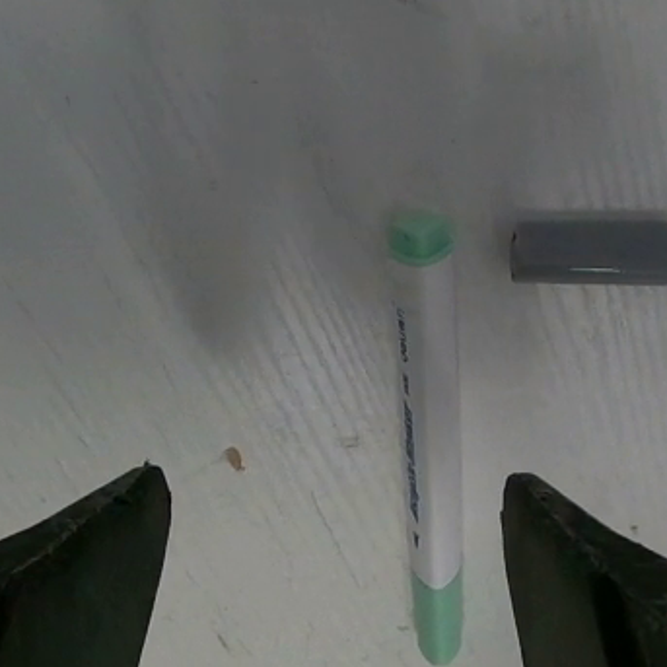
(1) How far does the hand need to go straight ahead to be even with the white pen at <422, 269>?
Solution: 37 mm
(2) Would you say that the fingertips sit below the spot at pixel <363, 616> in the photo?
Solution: no
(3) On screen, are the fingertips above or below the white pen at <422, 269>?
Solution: below
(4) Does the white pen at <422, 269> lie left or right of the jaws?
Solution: right
